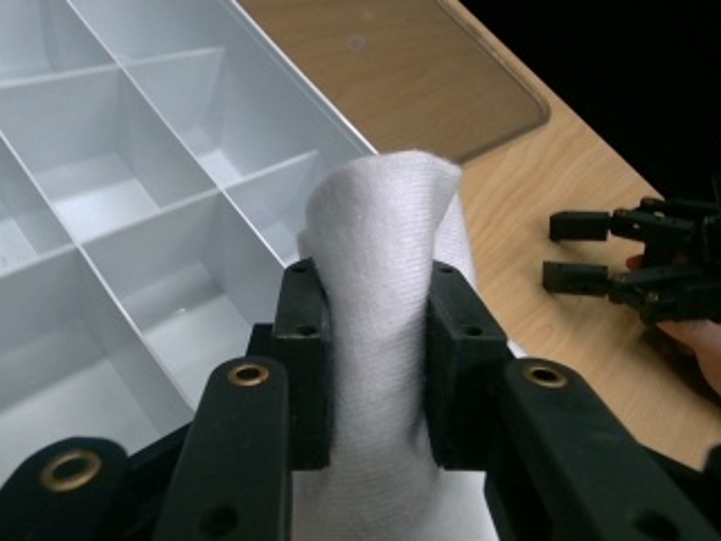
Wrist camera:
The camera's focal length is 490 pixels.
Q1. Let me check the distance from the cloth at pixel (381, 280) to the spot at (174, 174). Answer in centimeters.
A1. Somewhere around 21.4 cm.

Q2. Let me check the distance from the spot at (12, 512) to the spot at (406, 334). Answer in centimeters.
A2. Somewhere around 6.4 cm.

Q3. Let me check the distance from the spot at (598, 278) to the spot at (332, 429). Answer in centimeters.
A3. Somewhere around 34.6 cm.

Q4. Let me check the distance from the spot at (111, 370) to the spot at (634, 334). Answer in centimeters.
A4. Somewhere around 40.1 cm.

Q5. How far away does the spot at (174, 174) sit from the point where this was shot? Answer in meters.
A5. Estimated at 0.268 m.

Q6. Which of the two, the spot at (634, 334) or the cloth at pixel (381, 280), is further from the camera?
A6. The spot at (634, 334) is more distant.

